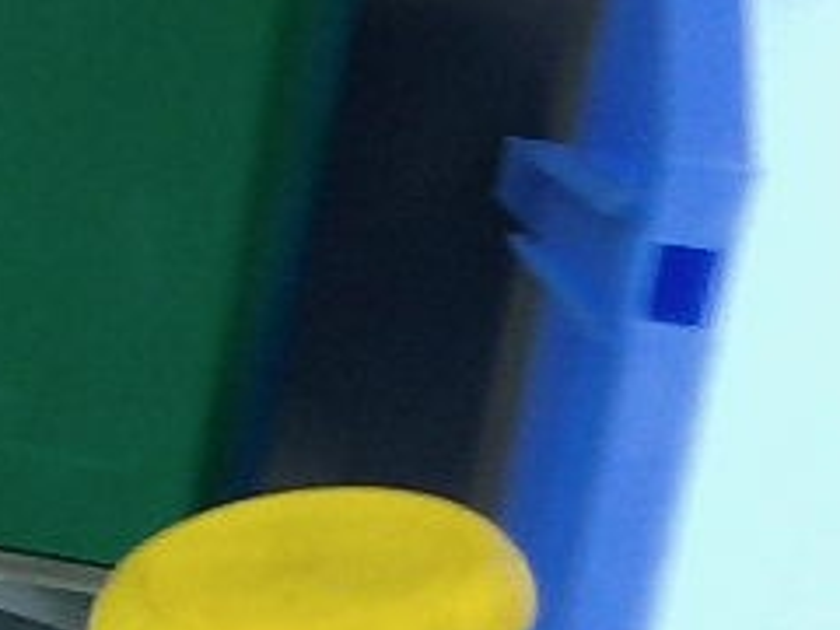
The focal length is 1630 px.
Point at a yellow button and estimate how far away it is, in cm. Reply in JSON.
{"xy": [313, 628], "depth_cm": 14.4}
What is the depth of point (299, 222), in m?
0.287
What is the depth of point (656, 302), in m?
0.207
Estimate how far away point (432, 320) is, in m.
0.350
